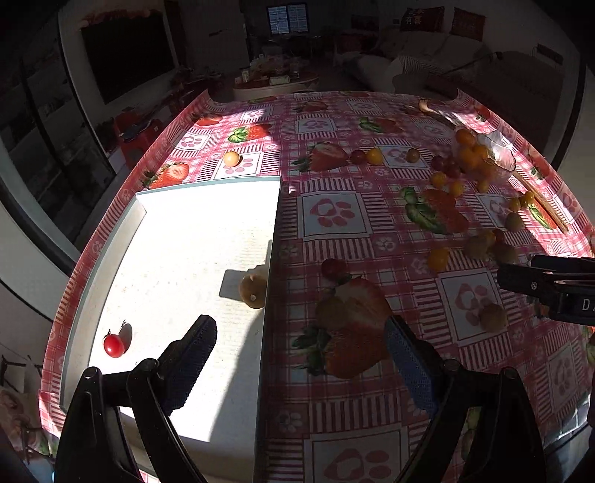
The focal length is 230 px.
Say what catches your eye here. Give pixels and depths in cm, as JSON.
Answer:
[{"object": "brown kiwi", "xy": [253, 289], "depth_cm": 17.1}, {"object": "white tray", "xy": [111, 260], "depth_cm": 20.6}, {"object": "red cherry tomato", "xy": [114, 346], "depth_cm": 14.4}]

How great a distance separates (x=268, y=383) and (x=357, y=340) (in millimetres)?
75

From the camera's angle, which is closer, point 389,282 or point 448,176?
point 389,282

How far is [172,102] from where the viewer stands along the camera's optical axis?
7.068 ft

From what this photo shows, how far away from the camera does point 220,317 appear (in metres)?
0.179

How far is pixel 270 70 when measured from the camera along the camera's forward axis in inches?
56.35

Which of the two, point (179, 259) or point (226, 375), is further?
point (179, 259)

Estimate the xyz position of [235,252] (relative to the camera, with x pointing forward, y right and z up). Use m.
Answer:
(0.220, -0.064, 0.002)

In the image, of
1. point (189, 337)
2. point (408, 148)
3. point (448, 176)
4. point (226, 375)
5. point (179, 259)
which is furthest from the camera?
point (408, 148)

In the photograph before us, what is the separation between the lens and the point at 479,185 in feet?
0.810

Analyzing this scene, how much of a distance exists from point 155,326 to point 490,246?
13.79 inches

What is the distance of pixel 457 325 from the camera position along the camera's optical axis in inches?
6.22

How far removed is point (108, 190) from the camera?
1404 mm

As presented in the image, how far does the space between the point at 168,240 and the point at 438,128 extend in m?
0.544

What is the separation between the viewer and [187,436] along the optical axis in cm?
11.9

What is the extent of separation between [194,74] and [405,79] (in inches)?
133.00

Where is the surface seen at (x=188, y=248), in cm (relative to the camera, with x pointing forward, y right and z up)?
(22.7, -12.0, 0.7)

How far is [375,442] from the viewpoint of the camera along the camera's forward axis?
0.116 m
